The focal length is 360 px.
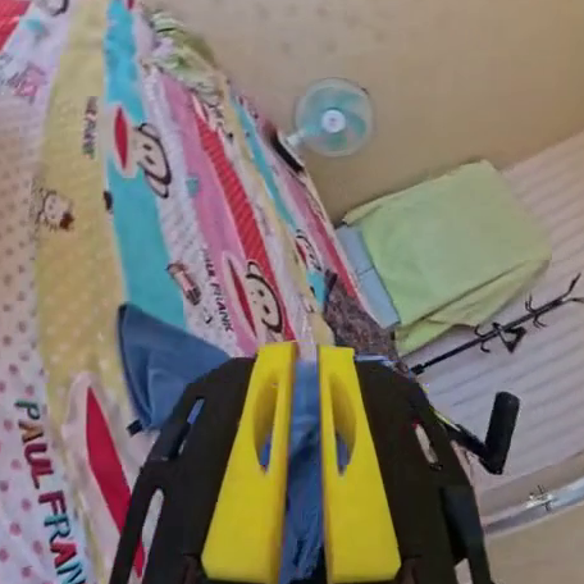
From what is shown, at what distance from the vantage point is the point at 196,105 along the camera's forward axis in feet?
3.450

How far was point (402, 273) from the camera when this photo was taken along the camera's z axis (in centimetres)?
235.4

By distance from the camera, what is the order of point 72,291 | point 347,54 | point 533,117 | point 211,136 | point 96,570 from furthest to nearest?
point 533,117, point 347,54, point 211,136, point 72,291, point 96,570

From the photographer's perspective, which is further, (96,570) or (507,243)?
(507,243)

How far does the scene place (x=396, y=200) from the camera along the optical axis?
248.0cm

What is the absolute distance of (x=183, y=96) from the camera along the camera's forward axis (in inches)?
39.90

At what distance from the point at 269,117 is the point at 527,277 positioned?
1875 mm

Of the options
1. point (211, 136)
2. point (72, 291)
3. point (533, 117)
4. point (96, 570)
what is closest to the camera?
point (96, 570)

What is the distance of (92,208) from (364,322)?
3.112ft

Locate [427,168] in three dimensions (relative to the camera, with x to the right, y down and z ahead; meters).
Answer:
(0.935, -0.898, 2.402)

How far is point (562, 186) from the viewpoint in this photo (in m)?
2.333

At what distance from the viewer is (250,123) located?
1.487 meters

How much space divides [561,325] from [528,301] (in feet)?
1.023

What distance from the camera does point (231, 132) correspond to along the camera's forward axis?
118.5cm

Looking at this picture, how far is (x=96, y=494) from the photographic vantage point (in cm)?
25.9

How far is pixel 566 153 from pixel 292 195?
252.9 centimetres

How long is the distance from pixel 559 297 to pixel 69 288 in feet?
8.812

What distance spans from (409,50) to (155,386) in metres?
1.975

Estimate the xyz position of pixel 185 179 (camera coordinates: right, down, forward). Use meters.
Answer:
(-0.227, -0.243, 0.748)

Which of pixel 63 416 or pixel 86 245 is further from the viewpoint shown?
pixel 86 245

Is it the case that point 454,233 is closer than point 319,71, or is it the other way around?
point 319,71

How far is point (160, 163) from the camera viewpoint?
692 mm

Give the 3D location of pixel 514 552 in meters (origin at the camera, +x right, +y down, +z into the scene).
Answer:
(0.961, 1.082, 1.091)
